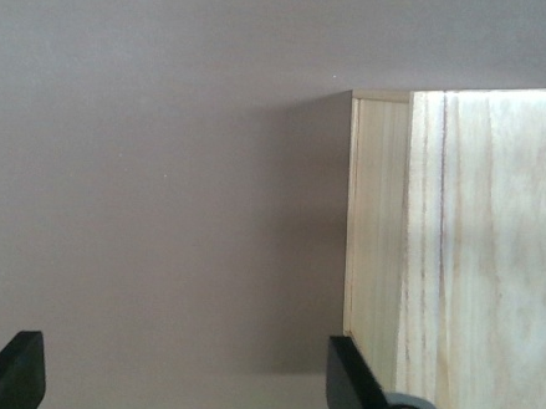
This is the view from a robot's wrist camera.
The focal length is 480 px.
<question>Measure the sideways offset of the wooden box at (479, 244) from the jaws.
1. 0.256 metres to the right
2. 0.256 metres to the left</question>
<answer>1. 0.256 metres to the right</answer>
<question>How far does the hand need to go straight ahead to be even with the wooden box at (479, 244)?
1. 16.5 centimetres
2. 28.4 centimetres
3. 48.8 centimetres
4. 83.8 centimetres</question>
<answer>2. 28.4 centimetres</answer>
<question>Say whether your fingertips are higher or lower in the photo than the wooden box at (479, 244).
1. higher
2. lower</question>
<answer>2. lower</answer>
